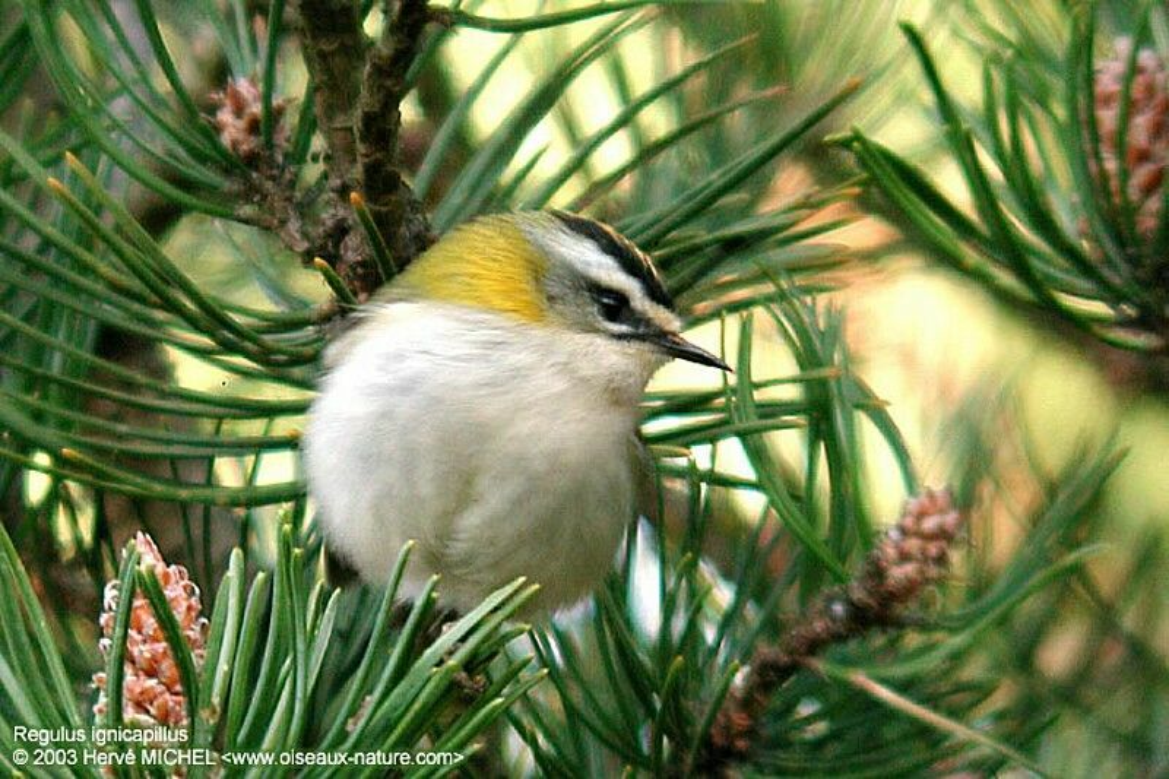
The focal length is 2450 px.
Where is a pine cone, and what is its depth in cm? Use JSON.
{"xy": [152, 646], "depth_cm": 29.2}
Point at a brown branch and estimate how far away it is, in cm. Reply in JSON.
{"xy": [840, 618], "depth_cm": 29.4}
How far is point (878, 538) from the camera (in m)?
0.290
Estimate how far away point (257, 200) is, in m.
0.345
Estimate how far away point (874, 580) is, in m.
0.288
